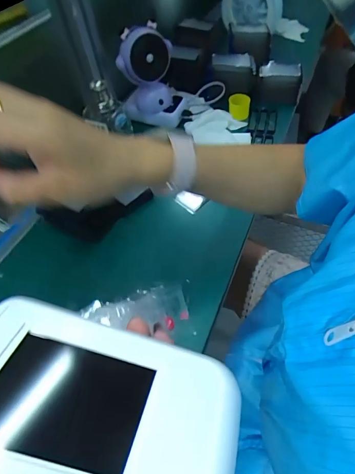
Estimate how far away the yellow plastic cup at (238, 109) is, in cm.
60.1
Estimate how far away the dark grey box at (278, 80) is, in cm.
62.3
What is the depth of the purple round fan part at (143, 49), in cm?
50.5
